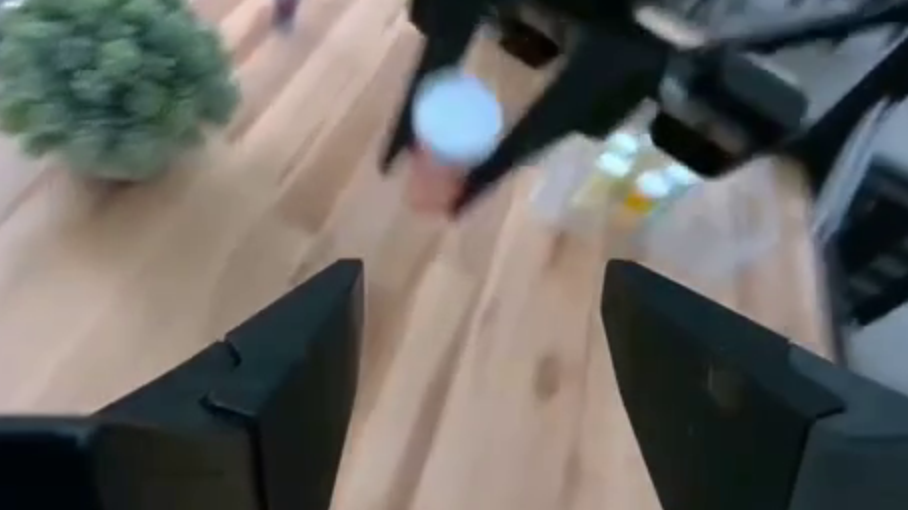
lateral move to align with the held bottle @ (453, 125) = 0.006 m to the left
in-hand camera vertical offset from the gripper's centerline to the held bottle @ (453, 125) = 0.005 m up
